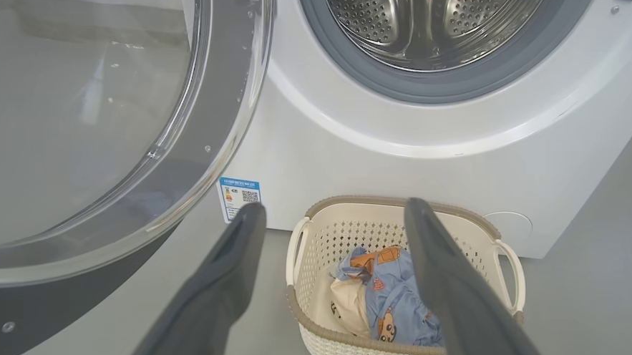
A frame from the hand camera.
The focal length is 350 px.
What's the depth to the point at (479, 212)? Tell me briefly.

Approximately 0.538 metres.

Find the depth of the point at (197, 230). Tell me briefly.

Roughly 0.654 metres from the viewpoint.

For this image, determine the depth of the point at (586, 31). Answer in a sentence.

The point at (586, 31) sits about 0.357 metres away.

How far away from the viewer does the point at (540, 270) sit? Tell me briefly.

Approximately 0.599 metres.

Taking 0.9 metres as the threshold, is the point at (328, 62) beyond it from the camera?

No

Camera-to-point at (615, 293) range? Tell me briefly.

Maybe 0.565 metres.

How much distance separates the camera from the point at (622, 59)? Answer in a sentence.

It's roughly 0.357 metres from the lens.

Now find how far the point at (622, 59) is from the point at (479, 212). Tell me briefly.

Roughly 0.275 metres in a straight line.

